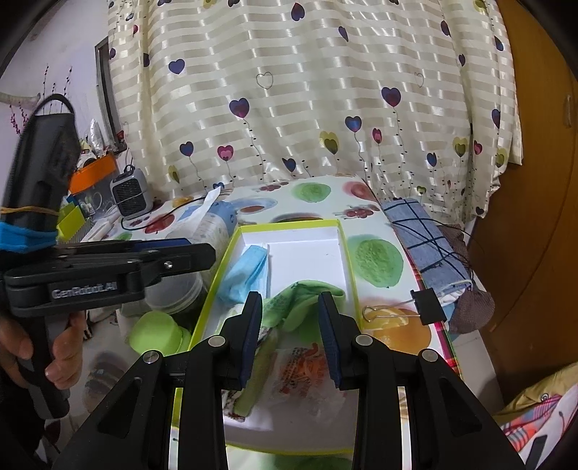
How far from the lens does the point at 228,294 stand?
22.6 cm

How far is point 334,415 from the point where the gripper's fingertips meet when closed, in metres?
0.101

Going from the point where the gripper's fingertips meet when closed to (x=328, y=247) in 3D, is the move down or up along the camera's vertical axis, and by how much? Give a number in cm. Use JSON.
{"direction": "up", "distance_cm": 3.0}

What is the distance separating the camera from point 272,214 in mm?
422

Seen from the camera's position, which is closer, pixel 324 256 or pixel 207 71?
pixel 324 256

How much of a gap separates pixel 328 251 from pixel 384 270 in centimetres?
8.5

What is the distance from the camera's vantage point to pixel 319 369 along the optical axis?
6.17 inches

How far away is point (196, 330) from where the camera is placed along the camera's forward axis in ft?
0.621

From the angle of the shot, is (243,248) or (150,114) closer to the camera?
(243,248)

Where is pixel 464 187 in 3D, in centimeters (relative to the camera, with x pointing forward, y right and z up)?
(63.5, 67.7, 21.0)

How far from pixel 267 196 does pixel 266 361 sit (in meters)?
0.385

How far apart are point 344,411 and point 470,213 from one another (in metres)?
0.887

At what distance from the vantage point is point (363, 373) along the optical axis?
0.212 ft

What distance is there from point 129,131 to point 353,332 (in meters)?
0.765

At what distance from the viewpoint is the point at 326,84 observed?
0.485 m

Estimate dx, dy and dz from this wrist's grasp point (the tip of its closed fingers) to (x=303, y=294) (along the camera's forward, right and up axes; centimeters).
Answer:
(4.0, 1.1, -0.3)

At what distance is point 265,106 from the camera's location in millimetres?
536

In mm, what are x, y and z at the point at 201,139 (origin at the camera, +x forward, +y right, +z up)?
(579, -256, 308)

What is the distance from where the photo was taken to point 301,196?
1.508ft

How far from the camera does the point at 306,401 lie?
0.463ft

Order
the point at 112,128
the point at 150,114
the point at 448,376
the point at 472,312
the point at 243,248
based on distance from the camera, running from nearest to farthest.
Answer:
the point at 448,376 < the point at 243,248 < the point at 472,312 < the point at 150,114 < the point at 112,128

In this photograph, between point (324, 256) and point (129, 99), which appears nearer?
point (324, 256)

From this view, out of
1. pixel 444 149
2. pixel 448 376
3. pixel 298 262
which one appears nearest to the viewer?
pixel 448 376

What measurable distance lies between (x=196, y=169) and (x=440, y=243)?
0.759 m

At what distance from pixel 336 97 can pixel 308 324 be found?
0.576 meters

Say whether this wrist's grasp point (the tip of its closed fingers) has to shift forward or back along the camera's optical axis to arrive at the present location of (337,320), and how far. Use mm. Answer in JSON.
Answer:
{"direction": "back", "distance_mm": 38}

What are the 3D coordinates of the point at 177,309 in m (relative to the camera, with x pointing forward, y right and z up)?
(0.188, -0.105, -0.064)
